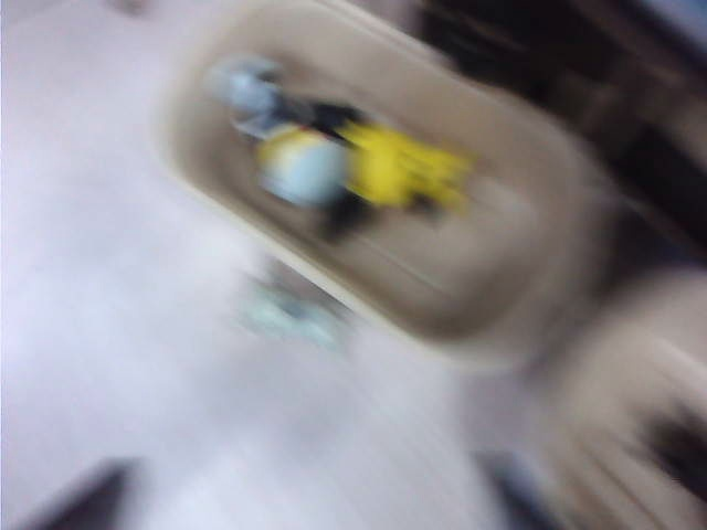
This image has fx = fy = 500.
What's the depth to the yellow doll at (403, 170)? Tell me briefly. I'd say 23 cm.
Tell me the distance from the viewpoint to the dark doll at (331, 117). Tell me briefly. Looks like 23 cm.
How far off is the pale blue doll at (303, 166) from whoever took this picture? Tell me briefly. Estimated at 23 cm.
